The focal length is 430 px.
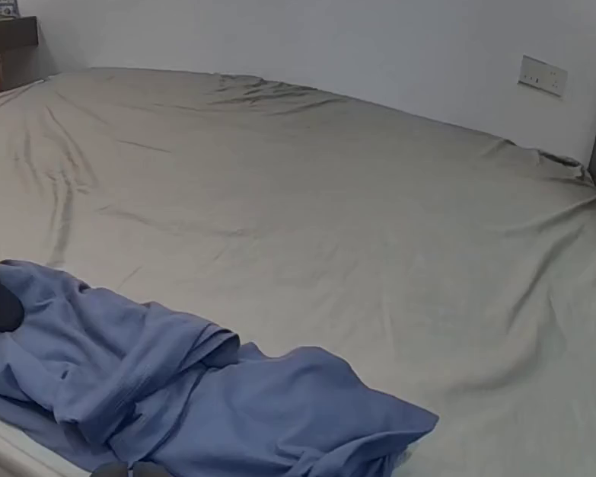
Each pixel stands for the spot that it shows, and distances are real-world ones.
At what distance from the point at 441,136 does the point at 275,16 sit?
27.00 inches

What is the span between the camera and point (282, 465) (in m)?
0.215

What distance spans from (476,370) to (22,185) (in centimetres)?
64.6

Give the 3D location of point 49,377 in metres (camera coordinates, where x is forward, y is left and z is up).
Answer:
(0.229, 0.153, -0.089)

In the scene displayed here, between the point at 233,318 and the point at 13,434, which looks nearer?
the point at 13,434

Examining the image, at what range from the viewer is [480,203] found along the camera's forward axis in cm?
79.9

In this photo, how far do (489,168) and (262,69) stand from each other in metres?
0.858

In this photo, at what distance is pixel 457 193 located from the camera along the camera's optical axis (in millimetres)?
815

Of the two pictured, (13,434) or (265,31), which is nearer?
(13,434)

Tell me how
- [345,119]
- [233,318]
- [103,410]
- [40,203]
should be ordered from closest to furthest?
[103,410], [233,318], [40,203], [345,119]

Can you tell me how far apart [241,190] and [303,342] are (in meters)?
0.317

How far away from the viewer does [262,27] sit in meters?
1.426

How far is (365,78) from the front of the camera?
1.454 metres

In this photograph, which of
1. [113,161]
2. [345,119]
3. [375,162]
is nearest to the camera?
[113,161]

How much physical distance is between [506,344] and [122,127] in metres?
0.798

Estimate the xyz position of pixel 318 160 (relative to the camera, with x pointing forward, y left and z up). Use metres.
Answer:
(0.822, -0.043, 0.145)

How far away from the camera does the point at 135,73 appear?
4.768 feet

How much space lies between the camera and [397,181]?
80.2cm

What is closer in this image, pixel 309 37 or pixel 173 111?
pixel 173 111

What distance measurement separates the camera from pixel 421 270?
545 millimetres

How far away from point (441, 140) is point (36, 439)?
1171 mm

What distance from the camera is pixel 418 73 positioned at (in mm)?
1413

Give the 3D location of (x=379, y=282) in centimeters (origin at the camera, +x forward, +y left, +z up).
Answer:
(50.3, -9.5, -4.8)
